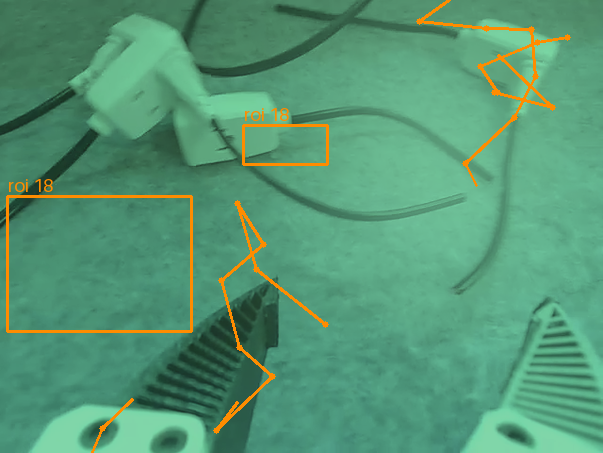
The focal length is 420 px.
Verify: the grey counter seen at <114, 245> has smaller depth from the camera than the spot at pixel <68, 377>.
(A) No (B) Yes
A
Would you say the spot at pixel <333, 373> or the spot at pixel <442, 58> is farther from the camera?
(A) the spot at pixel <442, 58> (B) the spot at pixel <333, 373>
A
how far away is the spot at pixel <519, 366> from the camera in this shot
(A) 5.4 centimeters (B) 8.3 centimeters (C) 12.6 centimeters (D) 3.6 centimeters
B
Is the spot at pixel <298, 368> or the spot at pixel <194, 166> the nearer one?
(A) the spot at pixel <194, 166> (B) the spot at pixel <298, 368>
B
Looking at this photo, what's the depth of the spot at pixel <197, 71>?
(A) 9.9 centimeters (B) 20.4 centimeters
B
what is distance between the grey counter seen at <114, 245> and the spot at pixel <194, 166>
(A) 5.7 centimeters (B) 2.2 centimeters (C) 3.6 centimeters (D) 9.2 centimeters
A
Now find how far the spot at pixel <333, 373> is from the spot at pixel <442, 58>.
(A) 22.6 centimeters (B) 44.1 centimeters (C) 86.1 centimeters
A
